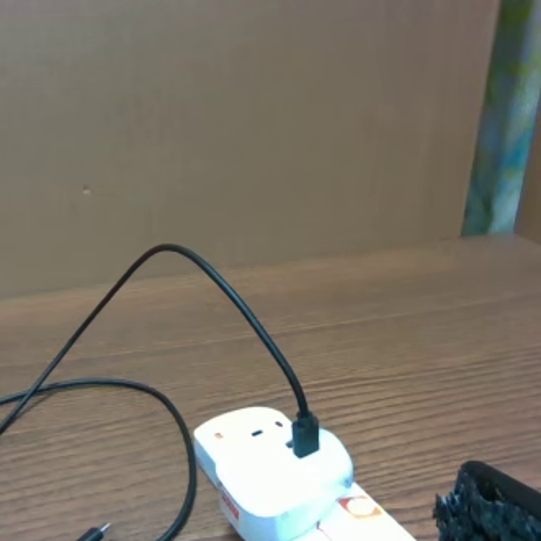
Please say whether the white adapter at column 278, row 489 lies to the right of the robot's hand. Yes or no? yes
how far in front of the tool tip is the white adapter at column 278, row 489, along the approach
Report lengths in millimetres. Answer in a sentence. Counting only the direction the gripper points, the white adapter at column 278, row 489 is ahead of the jaw tips by 127 mm.
